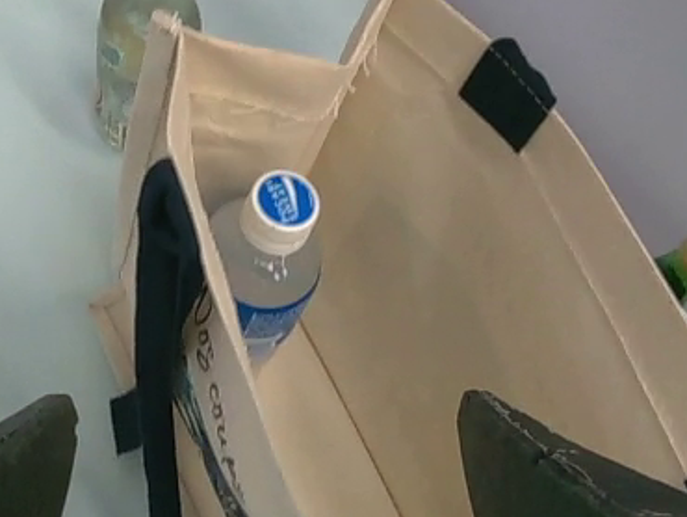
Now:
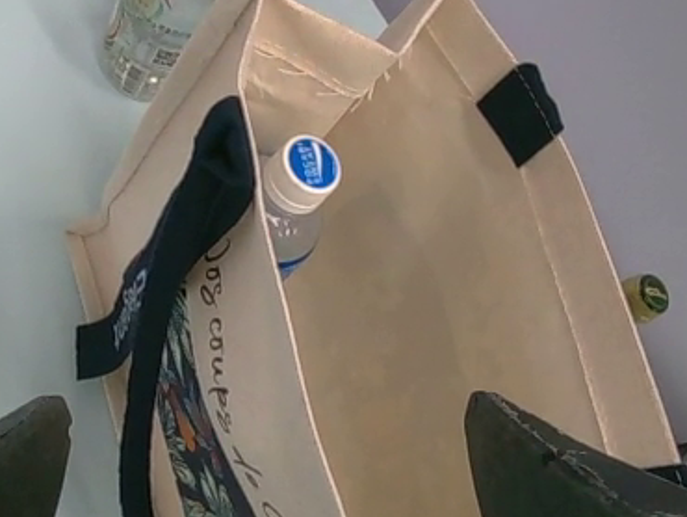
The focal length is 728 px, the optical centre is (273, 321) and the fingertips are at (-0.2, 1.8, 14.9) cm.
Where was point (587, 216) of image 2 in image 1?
[602, 193]
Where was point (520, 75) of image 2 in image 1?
[497, 53]
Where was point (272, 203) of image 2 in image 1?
[254, 250]
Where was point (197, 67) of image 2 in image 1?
[149, 127]
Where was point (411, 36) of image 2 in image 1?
[364, 41]
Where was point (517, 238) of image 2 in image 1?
[533, 229]
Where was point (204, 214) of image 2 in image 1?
[172, 280]
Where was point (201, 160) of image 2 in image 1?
[148, 231]
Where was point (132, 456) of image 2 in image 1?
out of view
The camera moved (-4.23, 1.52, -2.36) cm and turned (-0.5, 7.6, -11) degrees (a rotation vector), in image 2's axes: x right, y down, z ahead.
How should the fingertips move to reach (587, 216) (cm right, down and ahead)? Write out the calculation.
Match in image 1: (602, 193)
Lens distortion: small
Without the rotation = (602, 193) rotated by (0.5, -7.6, 11) degrees = (510, 246)
Shift in x = 510 - 587 = -77 px
Pixels from centre = 510 - 273 = 237 px
Depth = (focal length * move right - pixels from centre * move ahead) / shift = (728 * (-4.23) - 237 * (-2.36)) / (-77) = (-3079.44 - (-559.32)) / (-77) = -2520.12 / (-77) = 32.7 cm
Right of the camera = (x - centre x) * depth / focal length = (587 - 273) * 32.7 / 728 = 14.1 cm
Down from the camera = (y - centre y) * depth / focal length = (216 - 321) * 32.7 / 728 = -4.7 cm
Offset = (right, down, depth) - fingertips = (14.1, -4.7, 32.7) - (-0.2, 1.8, 14.9) = (14.3, -6.5, 17.8) cm
Between the fingers? no
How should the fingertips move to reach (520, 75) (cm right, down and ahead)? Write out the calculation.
Match in image 1: (497, 53)
Lens distortion: small
Without the rotation = (497, 53) rotated by (0.5, -7.6, 11) degrees = (441, 93)
Shift in x = 441 - 520 = -79 px
Pixels from centre = 441 - 273 = 168 px
Depth = (focal length * move right - pixels from centre * move ahead) / shift = (728 * (-4.23) - 168 * (-2.36)) / (-79) = (-3079.44 - (-396.48)) / (-79) = -2682.96 / (-79) = 34.0 cm
Right of the camera: about 11.6 cm
Down from the camera: about -11.6 cm
Offset = (right, down, depth) - fingertips = (11.6, -11.6, 34.0) - (-0.2, 1.8, 14.9) = (11.8, -13.4, 19.1) cm
Between the fingers? no
